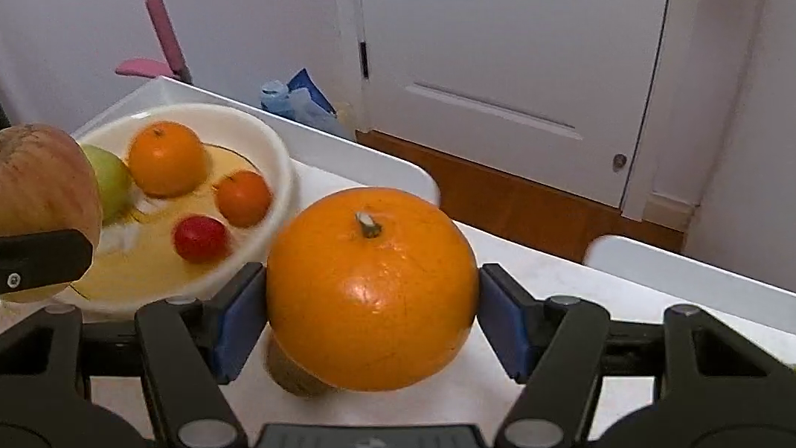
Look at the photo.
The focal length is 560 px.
1. If the image is given a quarter turn counterclockwise, would the green fruit located at (114, 179) end up below or above the big orange located at (370, 277)?
Below
2. If I'm facing the camera, should I look to my left or right of the big orange located at (370, 277) to find the green fruit located at (114, 179)?
Right
3. If the camera's near clipping plane were pushed steadily outward, which of the big orange located at (370, 277) or the green fruit located at (114, 179) would get clipped first?
The big orange
4. Does reaching the green fruit located at (114, 179) with the camera take a longer move than reaching the big orange located at (370, 277)?
Yes
